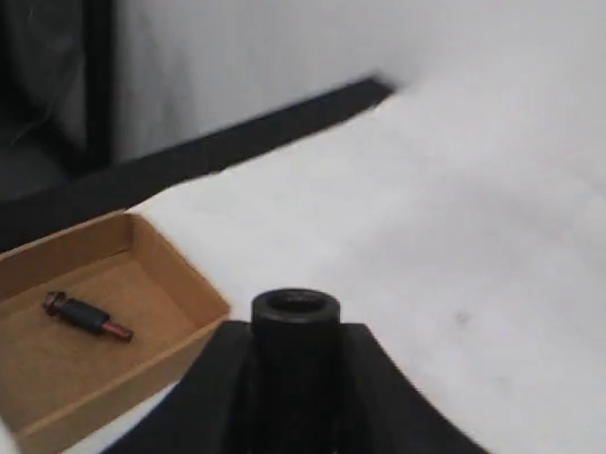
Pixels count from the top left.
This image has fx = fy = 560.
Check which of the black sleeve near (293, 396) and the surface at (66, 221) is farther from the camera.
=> The surface at (66, 221) lies farther out.
